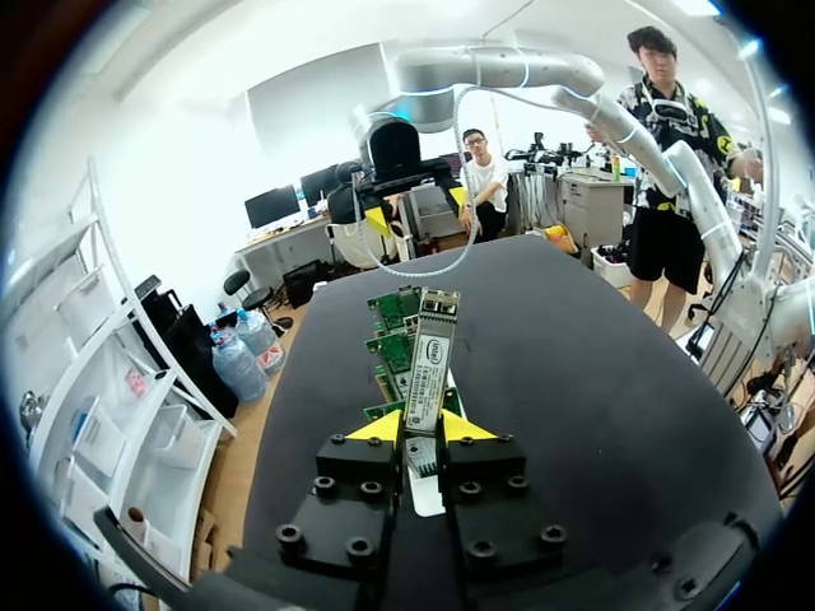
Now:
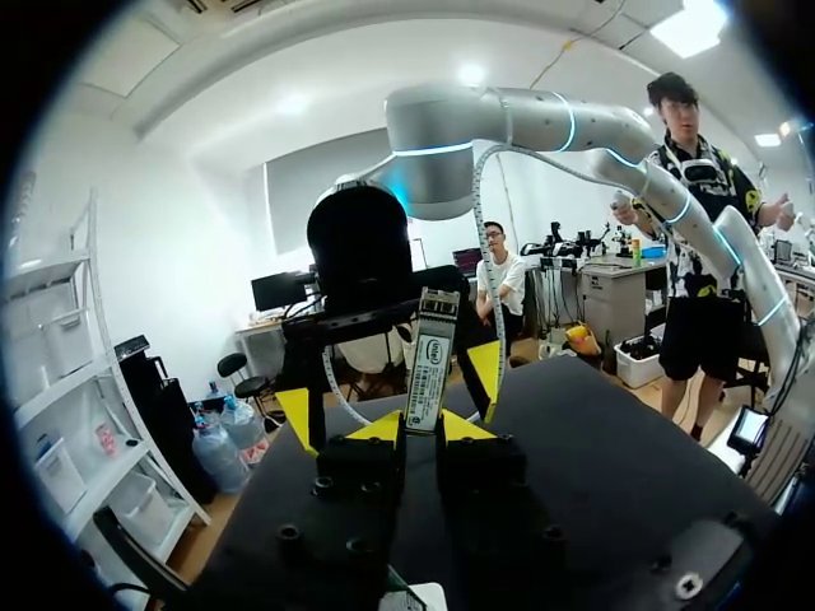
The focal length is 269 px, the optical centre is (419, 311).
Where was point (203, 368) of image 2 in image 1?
[211, 289]
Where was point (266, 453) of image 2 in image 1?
[305, 315]
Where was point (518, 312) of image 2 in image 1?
[502, 209]
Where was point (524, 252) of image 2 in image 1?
[508, 157]
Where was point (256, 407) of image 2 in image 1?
[265, 316]
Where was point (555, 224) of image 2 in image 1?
[539, 134]
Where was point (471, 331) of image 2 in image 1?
[450, 183]
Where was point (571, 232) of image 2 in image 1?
[553, 142]
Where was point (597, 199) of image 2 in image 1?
hidden
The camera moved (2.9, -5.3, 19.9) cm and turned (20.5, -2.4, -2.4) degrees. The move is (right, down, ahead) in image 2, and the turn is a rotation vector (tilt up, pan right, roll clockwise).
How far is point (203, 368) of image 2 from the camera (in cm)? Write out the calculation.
Match in image 1: (211, 289)
Lens distortion: too large to triangulate
Estimated depth ≈ 161.1 cm
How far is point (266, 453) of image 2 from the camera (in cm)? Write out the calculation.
Match in image 1: (305, 315)
Lens distortion: too large to triangulate
Estimated depth ≈ 39.9 cm
